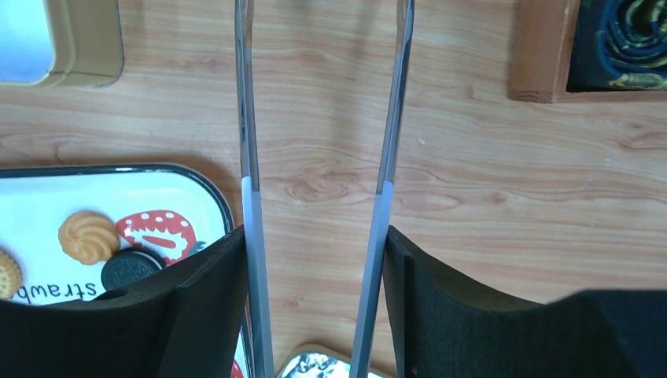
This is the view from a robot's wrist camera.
<question>Suppose the golden cookie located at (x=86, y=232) moved straight down the image without any sideways drift. Would it end up in the right half of the frame?
A. no B. yes</question>
<answer>A.</answer>
<question>Suppose someone pokes the golden cookie so it slides right in the picture; does it go toward the centre or away from the centre of the frame?
A. toward the centre B. away from the centre</question>
<answer>A.</answer>
